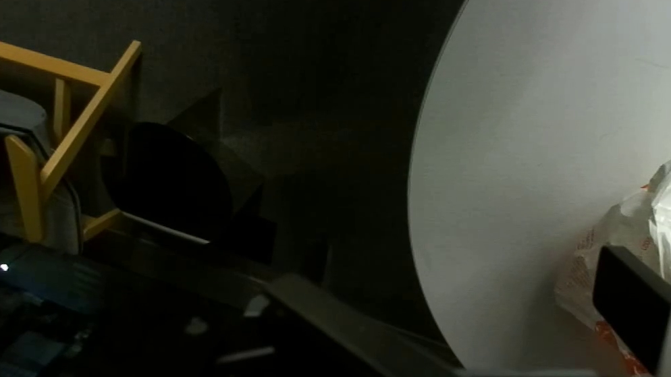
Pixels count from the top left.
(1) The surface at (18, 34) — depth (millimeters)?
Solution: 2106 millimeters
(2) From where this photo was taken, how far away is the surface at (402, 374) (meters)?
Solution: 0.084 meters
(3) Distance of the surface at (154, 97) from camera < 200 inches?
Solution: Yep
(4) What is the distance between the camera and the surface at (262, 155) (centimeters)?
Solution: 206.1 centimeters
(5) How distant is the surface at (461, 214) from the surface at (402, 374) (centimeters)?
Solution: 47.8 centimeters
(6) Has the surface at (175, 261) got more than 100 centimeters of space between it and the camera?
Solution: Yep
